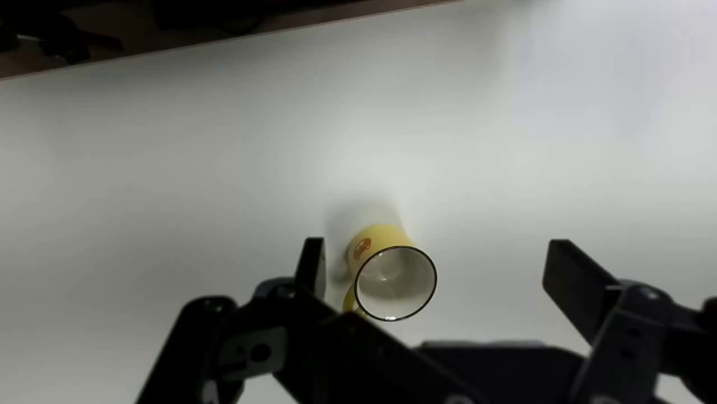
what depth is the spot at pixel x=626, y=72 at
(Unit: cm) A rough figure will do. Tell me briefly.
The spot at pixel x=626, y=72 sits 53 cm from the camera.
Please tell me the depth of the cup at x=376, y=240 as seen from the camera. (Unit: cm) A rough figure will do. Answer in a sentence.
The cup at x=376, y=240 appears at a camera distance of 48 cm.
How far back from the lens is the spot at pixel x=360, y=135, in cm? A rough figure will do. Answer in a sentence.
From the look of it, the spot at pixel x=360, y=135 is 49 cm from the camera.
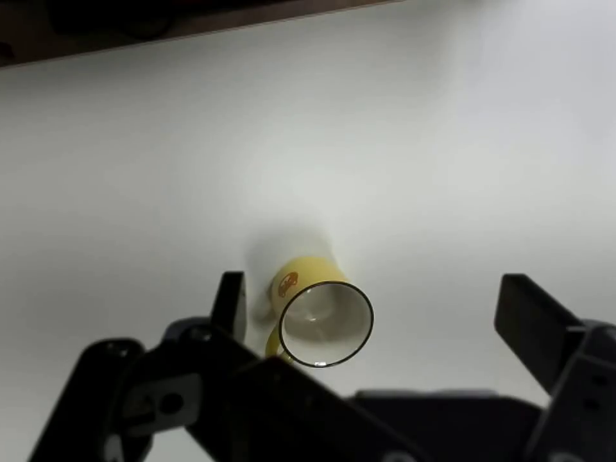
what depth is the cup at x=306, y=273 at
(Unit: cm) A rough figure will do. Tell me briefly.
The cup at x=306, y=273 sits 48 cm from the camera.
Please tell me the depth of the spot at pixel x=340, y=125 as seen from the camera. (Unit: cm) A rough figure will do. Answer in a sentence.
The spot at pixel x=340, y=125 appears at a camera distance of 49 cm.
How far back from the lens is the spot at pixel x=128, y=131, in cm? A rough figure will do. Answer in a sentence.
From the look of it, the spot at pixel x=128, y=131 is 45 cm from the camera.
